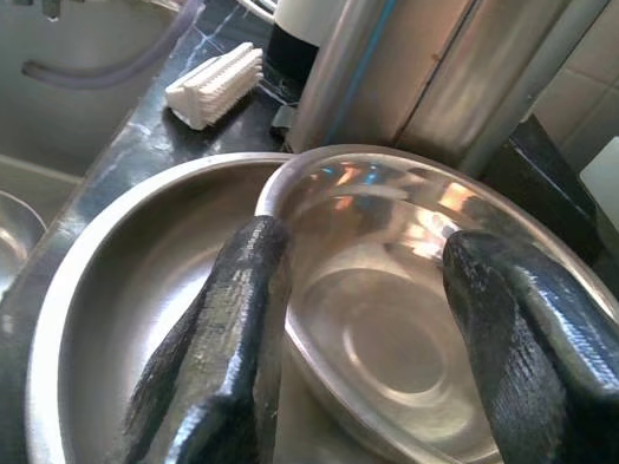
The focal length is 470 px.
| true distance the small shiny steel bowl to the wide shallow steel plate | 4.7 inches |
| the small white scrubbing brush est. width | 1.2 inches |
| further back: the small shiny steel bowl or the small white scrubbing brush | The small white scrubbing brush |
